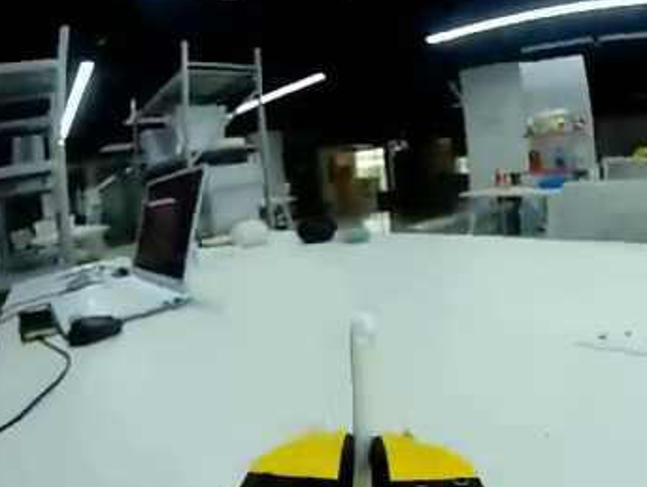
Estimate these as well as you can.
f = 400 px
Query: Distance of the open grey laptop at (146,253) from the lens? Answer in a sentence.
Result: The range from the camera to the open grey laptop at (146,253) is 87.9 centimeters.
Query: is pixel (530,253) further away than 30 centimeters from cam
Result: yes
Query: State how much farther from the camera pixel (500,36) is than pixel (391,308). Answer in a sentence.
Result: The depth of pixel (500,36) minus the depth of pixel (391,308) comes out to 339.6 centimeters.
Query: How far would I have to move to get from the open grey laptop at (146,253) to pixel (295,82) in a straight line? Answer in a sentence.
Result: distance from the open grey laptop at (146,253) to pixel (295,82) is roughly 500.9 centimeters
